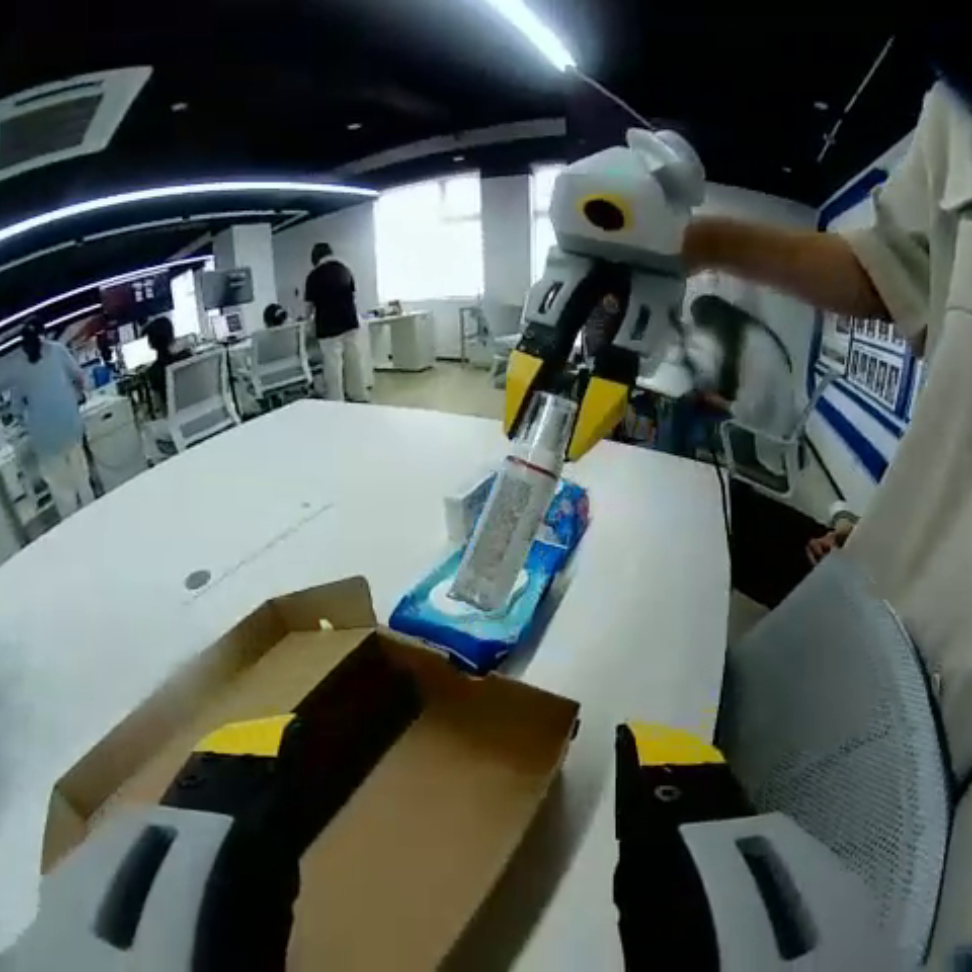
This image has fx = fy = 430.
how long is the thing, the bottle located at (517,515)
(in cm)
My estimate is 12.2 centimetres.

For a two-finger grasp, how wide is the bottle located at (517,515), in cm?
3.0 centimetres or so.

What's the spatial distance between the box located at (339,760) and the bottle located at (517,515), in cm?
roughly 22.3 centimetres

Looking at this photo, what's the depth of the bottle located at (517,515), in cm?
22.0 centimetres, roughly.

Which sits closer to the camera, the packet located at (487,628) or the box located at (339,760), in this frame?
The box.

